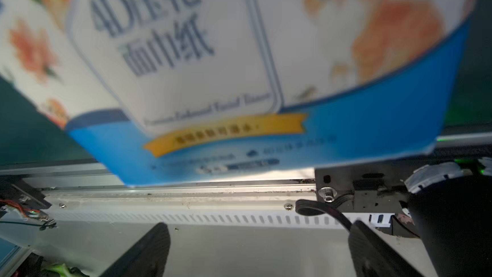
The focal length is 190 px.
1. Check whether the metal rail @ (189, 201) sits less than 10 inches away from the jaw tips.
yep
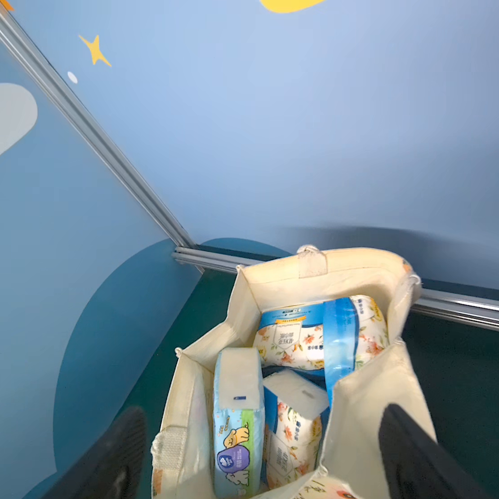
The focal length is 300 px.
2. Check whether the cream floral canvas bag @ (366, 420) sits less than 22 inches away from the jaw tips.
yep
